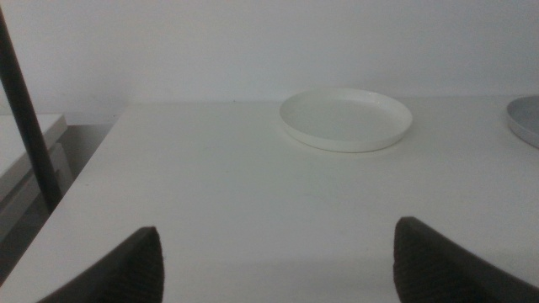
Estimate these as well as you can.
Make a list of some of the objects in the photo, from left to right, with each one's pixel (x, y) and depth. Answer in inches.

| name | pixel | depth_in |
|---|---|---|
| black metal pole | [12, 79] | 14.8 |
| white round plate | [333, 119] | 22.1 |

